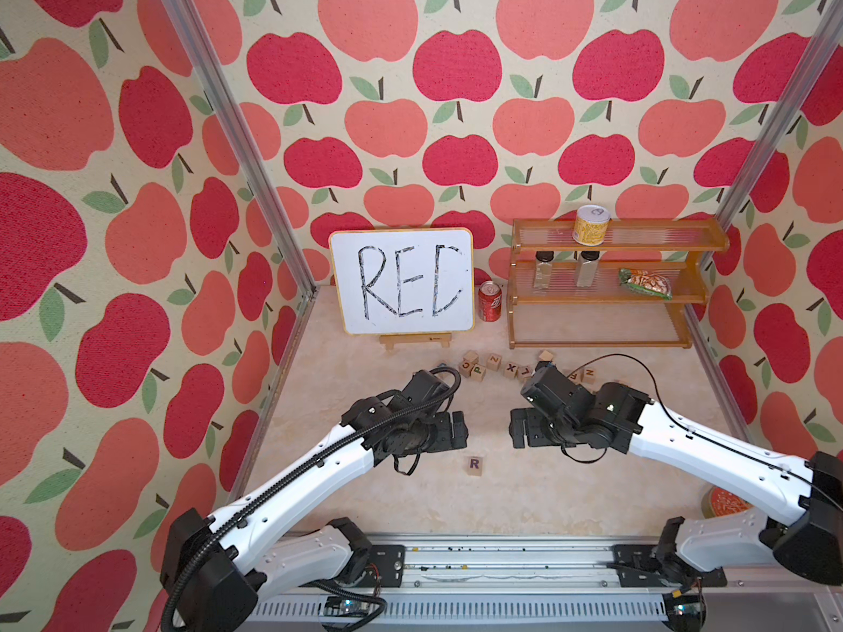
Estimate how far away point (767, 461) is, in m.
0.44
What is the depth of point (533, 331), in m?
1.11
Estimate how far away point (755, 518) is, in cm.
51.6
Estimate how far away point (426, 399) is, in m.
0.60
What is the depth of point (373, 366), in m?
1.05
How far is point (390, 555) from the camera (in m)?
0.76
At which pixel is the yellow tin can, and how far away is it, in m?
(589, 231), 0.883 m
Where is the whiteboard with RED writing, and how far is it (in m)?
(394, 281), 0.992 m
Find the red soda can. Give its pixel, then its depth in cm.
(490, 295), 107.0 cm
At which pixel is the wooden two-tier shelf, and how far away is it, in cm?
(636, 289), 96.5 cm
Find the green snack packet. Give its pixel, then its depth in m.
(654, 284), 0.952 m
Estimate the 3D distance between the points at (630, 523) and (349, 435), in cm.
62.6
